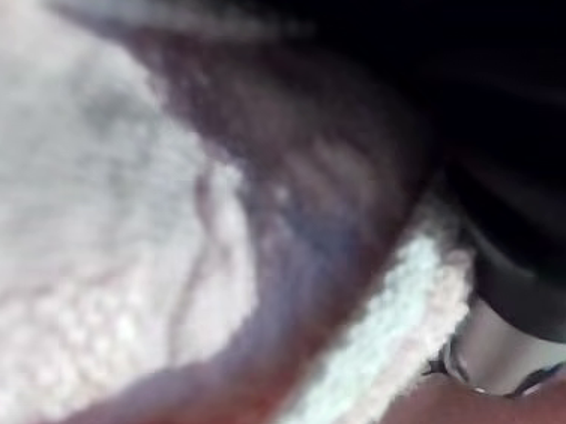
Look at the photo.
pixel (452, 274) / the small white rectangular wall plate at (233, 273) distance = no small white rectangular wall plate in this image
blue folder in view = N
towel visible = Y
